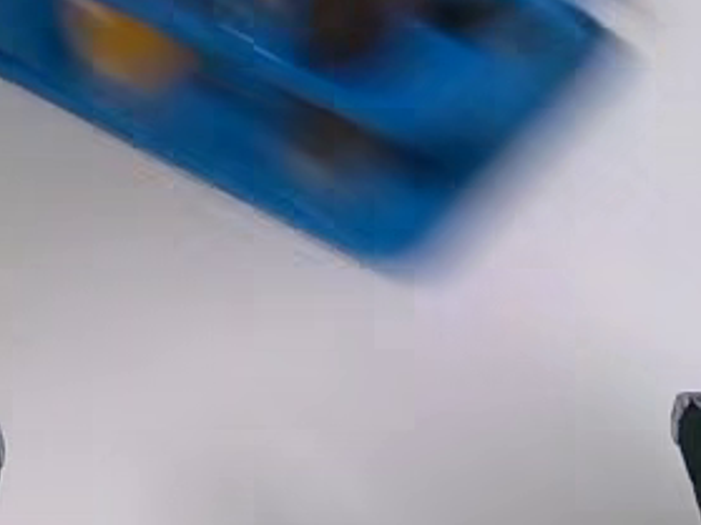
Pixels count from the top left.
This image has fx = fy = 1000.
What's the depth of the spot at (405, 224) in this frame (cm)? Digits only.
25.6
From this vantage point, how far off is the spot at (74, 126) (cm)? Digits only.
29.1
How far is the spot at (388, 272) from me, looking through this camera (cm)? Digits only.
25.2
